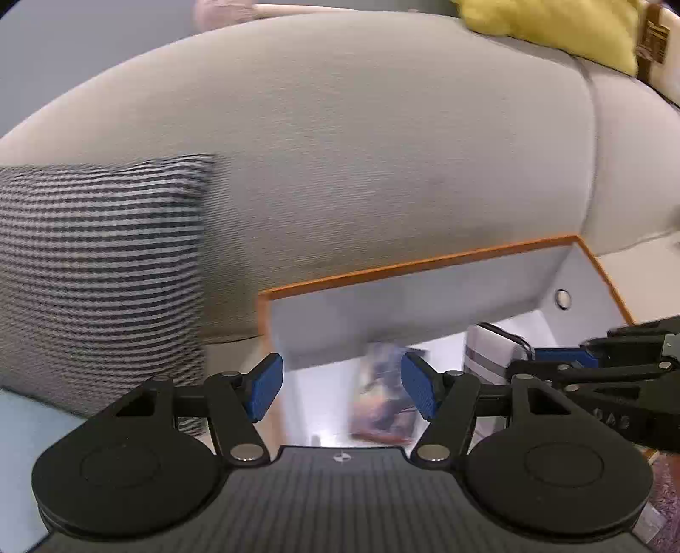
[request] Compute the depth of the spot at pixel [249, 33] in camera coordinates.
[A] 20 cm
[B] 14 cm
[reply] [A] 20 cm
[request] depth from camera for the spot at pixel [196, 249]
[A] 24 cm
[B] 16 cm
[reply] [A] 24 cm
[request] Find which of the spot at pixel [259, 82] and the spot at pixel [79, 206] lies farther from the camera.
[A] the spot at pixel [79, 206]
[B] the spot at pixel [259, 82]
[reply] [B] the spot at pixel [259, 82]
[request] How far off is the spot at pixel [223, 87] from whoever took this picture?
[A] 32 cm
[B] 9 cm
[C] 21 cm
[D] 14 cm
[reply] [C] 21 cm
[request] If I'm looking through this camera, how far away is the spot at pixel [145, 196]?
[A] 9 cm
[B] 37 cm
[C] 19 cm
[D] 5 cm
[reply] [C] 19 cm
